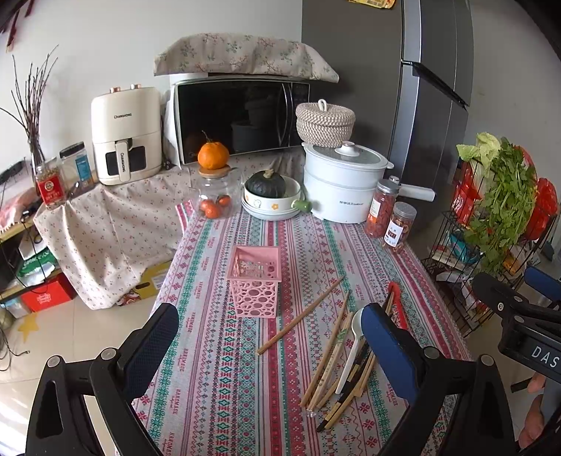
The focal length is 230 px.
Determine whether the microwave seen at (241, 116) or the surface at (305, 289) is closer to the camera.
The surface at (305, 289) is nearer the lens.
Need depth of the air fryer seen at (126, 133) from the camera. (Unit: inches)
Its depth is about 20.0 inches.
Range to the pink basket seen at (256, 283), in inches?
Approximately 12.7 inches.
